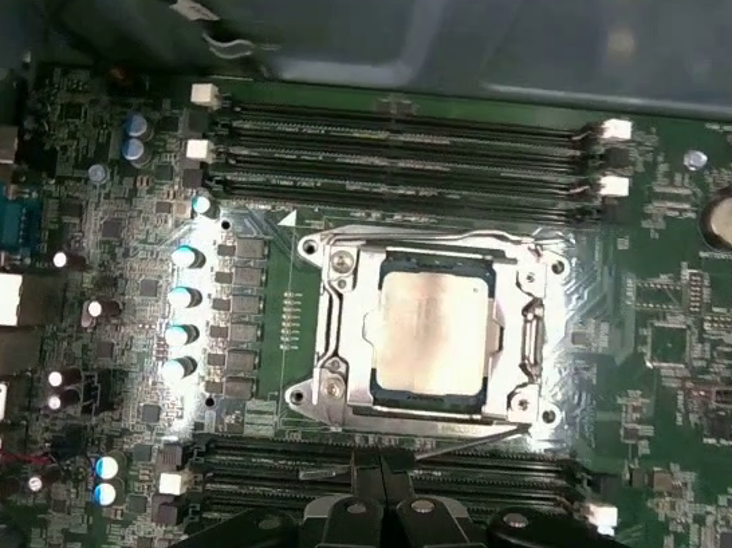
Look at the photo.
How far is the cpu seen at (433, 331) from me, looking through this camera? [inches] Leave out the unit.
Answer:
7.6
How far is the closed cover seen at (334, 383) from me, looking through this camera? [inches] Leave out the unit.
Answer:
7.5
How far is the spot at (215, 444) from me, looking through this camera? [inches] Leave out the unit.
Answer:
7.5
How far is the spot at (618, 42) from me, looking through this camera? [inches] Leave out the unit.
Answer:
6.4
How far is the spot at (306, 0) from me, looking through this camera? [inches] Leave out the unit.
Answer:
6.0
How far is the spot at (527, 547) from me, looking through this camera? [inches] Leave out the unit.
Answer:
4.0
